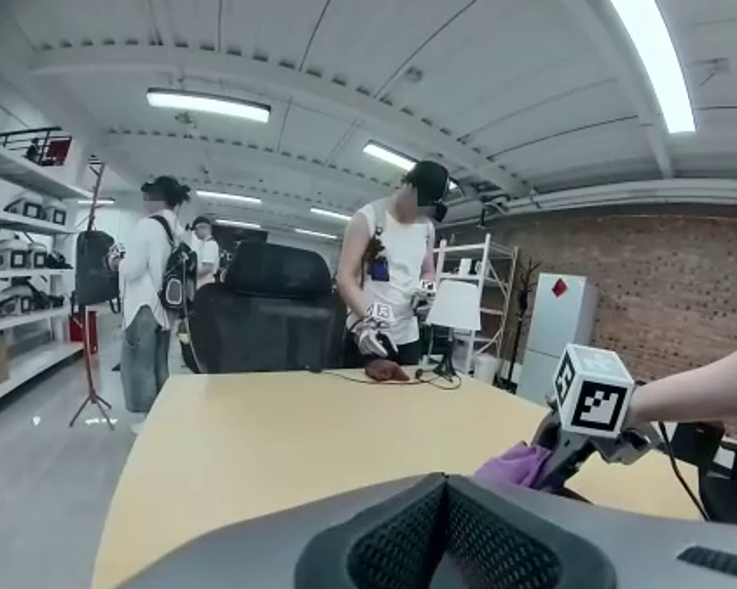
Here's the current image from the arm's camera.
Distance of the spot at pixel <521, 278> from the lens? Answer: ~327.9 centimetres
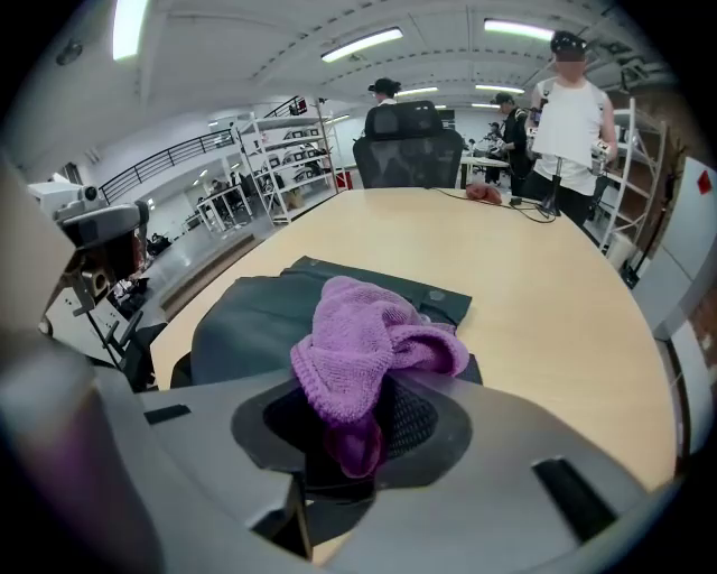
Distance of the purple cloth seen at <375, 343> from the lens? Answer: ~8.5 centimetres
